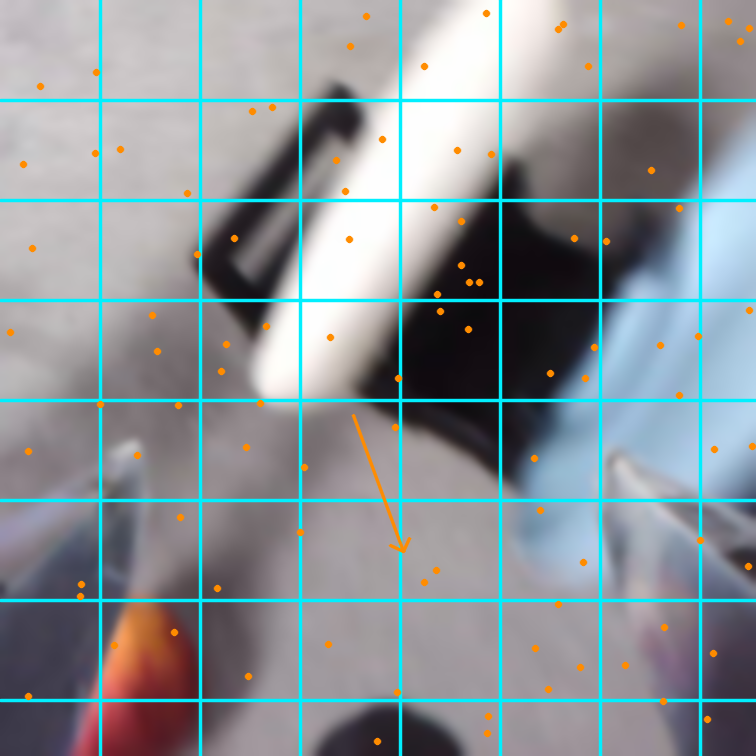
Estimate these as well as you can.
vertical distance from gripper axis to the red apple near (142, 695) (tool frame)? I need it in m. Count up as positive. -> -0.186
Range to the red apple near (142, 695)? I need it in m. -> 0.337
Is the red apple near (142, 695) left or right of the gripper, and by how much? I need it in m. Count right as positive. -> -0.086
